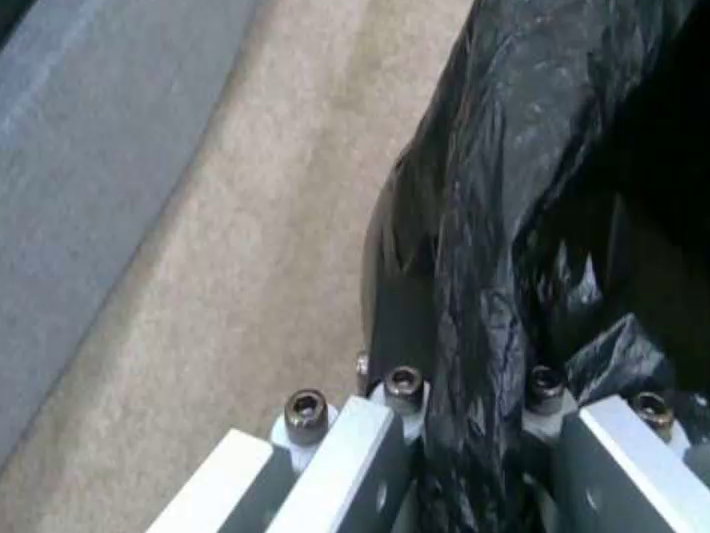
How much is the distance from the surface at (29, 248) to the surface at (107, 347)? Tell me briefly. Measured in 3D, the distance from the surface at (29, 248) to the surface at (107, 347) is 10.8 centimetres.
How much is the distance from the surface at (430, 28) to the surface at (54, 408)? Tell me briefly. Measured in 3D, the distance from the surface at (430, 28) to the surface at (54, 408) is 48.7 centimetres.
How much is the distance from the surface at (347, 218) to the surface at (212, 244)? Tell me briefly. Measured in 3D, the distance from the surface at (347, 218) to the surface at (212, 244) is 13.6 centimetres.
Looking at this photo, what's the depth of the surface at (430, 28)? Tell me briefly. The range from the camera to the surface at (430, 28) is 57.9 centimetres.
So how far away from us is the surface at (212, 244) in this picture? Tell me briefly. The surface at (212, 244) lies at roughly 50.5 centimetres from the camera.
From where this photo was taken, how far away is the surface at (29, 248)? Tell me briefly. Relative to the camera, the surface at (29, 248) sits at a depth of 39.7 centimetres.
